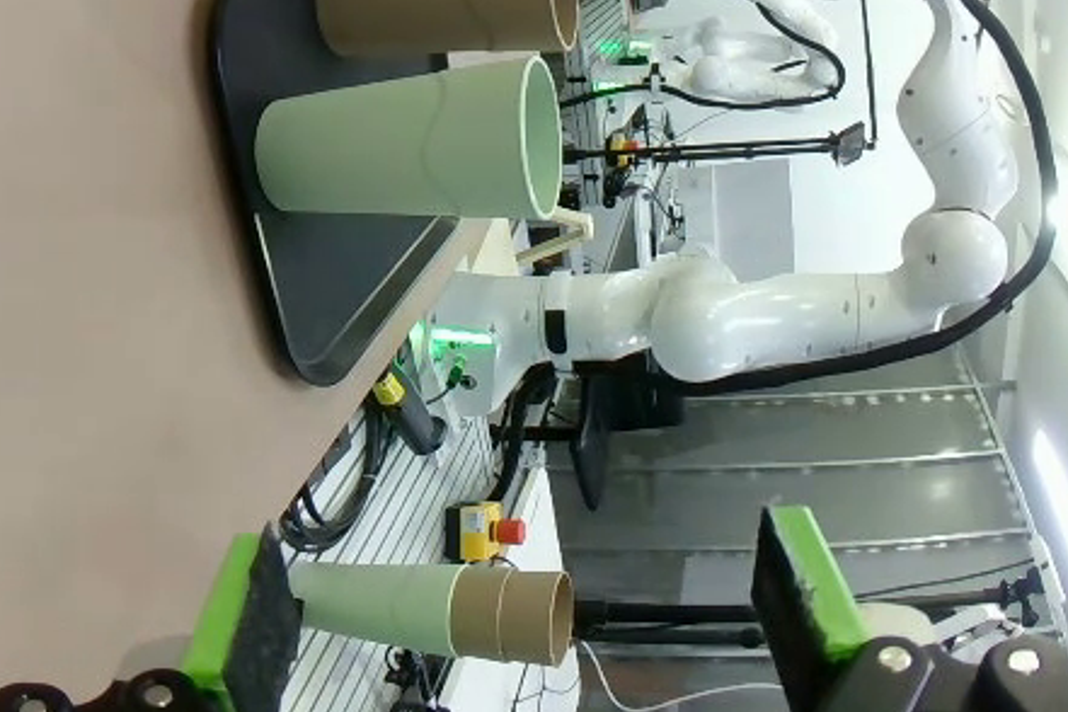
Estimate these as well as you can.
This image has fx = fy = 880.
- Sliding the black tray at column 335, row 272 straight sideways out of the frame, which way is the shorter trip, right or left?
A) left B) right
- A) left
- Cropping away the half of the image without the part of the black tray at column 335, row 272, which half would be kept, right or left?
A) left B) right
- A) left
